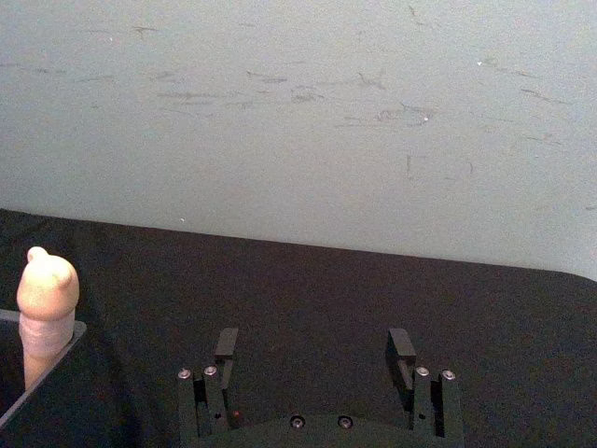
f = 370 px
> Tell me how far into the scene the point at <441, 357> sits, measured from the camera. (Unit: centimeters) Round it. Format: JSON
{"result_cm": 29}
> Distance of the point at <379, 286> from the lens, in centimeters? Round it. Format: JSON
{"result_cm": 36}
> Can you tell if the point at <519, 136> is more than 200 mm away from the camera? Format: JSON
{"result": true}
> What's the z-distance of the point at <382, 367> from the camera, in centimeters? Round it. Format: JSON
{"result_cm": 28}
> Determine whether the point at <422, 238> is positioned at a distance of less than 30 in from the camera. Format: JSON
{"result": true}
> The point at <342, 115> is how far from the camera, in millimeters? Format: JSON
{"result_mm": 358}
